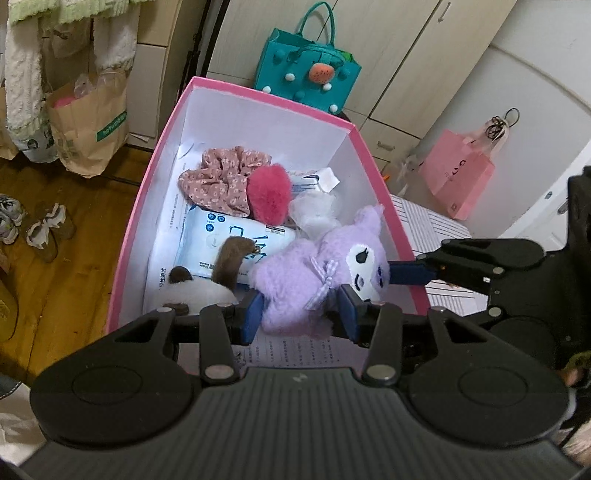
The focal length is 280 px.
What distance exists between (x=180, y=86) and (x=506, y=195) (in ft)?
4.505

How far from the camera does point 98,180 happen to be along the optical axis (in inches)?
36.99

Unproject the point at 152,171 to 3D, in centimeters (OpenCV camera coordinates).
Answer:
(-9.4, -3.7, 15.9)

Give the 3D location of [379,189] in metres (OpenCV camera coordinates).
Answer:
(0.079, -0.037, 0.255)

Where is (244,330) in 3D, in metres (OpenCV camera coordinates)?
(-0.020, 0.039, 0.100)

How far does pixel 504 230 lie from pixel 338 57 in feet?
2.529

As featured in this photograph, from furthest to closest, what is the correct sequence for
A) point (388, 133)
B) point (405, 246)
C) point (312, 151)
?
point (388, 133) > point (312, 151) > point (405, 246)

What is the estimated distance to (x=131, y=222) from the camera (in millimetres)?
123

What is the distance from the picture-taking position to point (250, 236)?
10.38 inches

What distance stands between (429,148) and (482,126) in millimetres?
327

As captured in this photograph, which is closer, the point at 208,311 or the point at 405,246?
the point at 208,311

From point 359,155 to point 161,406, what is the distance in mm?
294

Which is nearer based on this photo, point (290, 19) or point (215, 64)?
point (290, 19)

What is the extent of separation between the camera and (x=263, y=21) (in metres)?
0.693

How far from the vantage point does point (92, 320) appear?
2.152ft

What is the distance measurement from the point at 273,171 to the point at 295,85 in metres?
0.590

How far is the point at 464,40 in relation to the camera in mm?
772

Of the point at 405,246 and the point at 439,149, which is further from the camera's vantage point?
the point at 439,149

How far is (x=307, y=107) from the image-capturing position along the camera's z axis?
0.288 metres

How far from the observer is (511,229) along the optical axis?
0.739 m

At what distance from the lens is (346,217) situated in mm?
299

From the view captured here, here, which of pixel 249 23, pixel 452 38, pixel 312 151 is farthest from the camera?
pixel 452 38

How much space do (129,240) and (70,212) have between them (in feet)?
3.464
